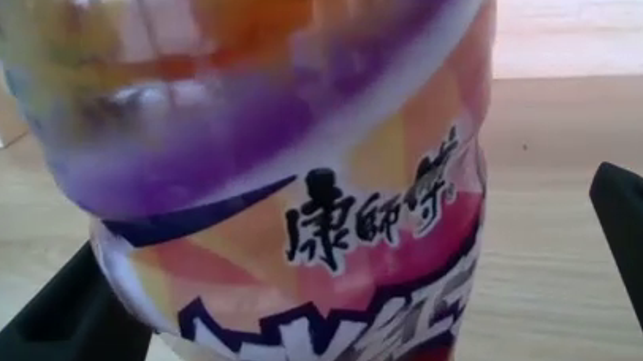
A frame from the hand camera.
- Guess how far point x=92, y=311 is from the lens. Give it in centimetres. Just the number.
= 8.3
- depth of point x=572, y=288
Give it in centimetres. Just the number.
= 18.5
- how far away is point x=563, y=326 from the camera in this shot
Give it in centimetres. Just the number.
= 17.2
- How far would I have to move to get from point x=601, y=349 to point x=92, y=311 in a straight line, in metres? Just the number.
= 0.156
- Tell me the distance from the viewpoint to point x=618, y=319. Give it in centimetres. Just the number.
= 17.2
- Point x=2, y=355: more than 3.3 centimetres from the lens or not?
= Yep.
